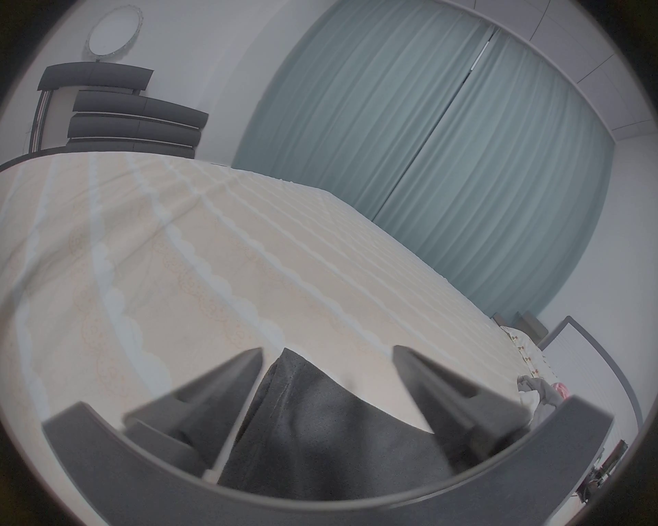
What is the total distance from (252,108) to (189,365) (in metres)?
2.21

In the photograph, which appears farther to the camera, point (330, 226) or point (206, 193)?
point (330, 226)

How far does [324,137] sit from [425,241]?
1150mm

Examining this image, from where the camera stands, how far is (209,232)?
0.18 meters

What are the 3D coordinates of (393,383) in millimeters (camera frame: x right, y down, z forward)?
(62, 115, 144)

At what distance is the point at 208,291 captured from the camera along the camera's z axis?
0.406 ft

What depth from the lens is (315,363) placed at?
0.409 ft

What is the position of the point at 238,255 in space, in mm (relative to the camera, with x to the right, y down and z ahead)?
(-95, -8, 177)

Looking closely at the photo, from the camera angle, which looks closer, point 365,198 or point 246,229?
point 246,229

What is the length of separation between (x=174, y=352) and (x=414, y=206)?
4.553ft

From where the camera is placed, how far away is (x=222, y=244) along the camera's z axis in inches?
6.94

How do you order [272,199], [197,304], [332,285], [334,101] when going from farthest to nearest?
1. [334,101]
2. [272,199]
3. [332,285]
4. [197,304]

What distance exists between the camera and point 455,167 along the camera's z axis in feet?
3.27

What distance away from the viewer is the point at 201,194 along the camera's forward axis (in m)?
0.23

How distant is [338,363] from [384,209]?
1286 millimetres

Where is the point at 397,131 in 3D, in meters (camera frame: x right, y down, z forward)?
(0.508, -0.964, 1.070)

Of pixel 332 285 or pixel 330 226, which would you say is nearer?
pixel 332 285

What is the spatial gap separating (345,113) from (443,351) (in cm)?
162.3

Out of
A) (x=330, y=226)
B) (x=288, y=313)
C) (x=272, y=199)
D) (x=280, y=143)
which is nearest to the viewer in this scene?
(x=288, y=313)

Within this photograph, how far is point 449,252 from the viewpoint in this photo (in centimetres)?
115.7

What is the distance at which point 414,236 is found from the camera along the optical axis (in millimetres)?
1225

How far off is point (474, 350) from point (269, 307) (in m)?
0.45

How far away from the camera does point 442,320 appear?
353mm
